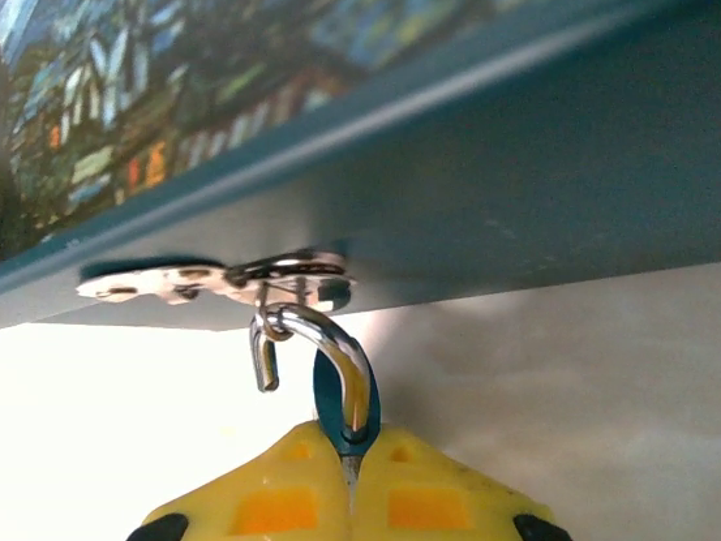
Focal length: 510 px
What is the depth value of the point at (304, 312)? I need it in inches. approximately 3.2 inches
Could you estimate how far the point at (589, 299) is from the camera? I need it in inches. approximately 3.5 inches
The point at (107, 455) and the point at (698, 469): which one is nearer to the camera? the point at (698, 469)
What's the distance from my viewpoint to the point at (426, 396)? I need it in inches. approximately 4.2 inches
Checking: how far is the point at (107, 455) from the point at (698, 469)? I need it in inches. approximately 7.4 inches
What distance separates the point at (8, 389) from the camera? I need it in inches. approximately 10.3 inches
